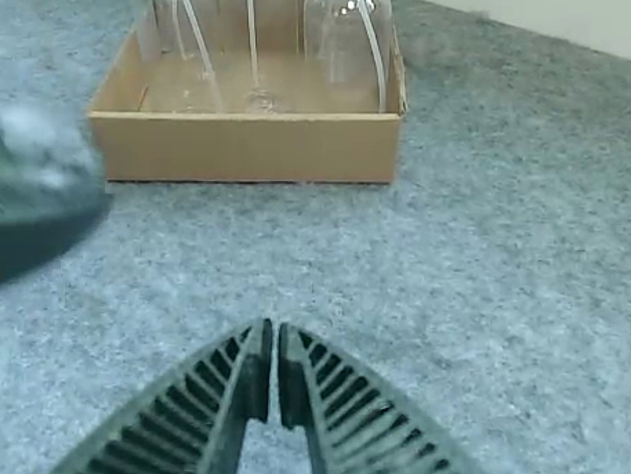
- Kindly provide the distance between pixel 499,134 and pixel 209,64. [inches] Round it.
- Roughly 7 inches in a straight line.
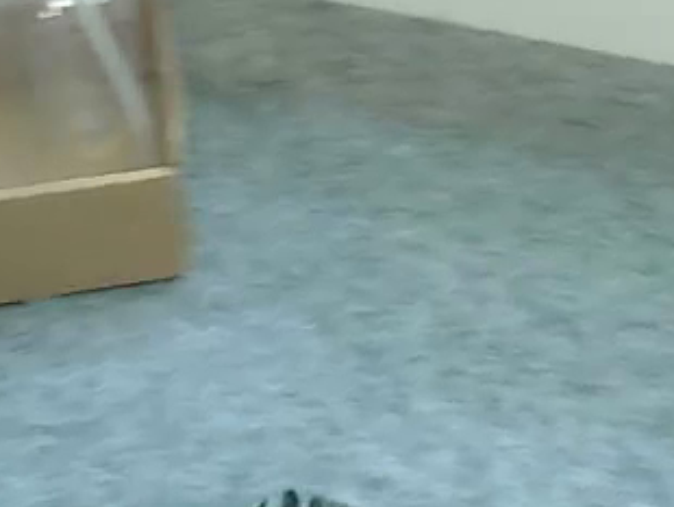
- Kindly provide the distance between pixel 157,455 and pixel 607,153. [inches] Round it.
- Roughly 8 inches in a straight line.
